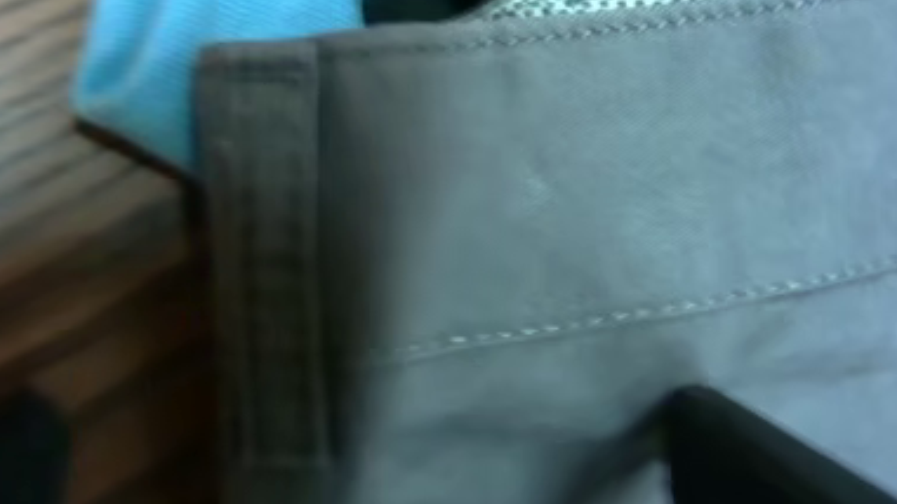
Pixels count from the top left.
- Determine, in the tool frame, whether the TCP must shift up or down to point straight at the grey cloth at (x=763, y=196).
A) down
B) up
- B) up
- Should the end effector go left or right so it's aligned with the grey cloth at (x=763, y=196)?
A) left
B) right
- B) right
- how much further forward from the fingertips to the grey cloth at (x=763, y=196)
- 0.8 centimetres
